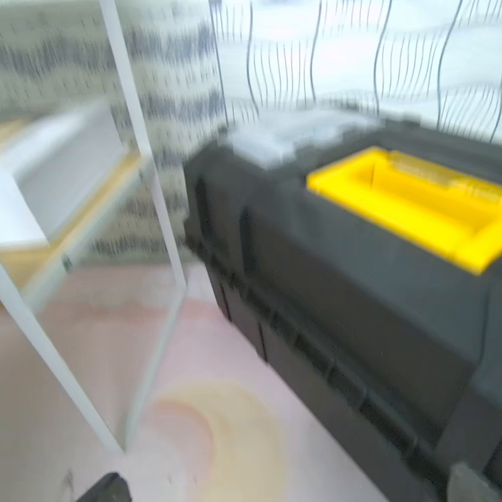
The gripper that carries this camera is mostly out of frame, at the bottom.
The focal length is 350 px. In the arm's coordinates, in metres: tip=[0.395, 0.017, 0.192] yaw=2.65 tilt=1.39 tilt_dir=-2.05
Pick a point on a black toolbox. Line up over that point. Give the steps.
Black toolbox: pixel (439, 365)
Going straight down, the gripper lands: below the image
Gap right in the image ≈ 0.062 m
Gap up in the image ≈ 0.055 m
Image right, in the arm's axes = (cos(yaw), sin(yaw)) = (cos(2.65), sin(2.65)) = (-0.882, 0.472)
Image up, in the arm's axes = (-sin(yaw), cos(yaw)) = (-0.472, -0.882)
Move = gap right × image right + gap up × image up = 0.062 × (-0.882, 0.472) + 0.055 × (-0.472, -0.882) = (-0.081, -0.019) m
Target = tip + move = (0.395, 0.017) + (-0.081, -0.019) = (0.314, -0.002) m
Distance to move = √((-0.081)² + (-0.019)²) = 0.083 m
Lined up before the move (within 0.02 m)? 0.083 ≥ 0.02, so no
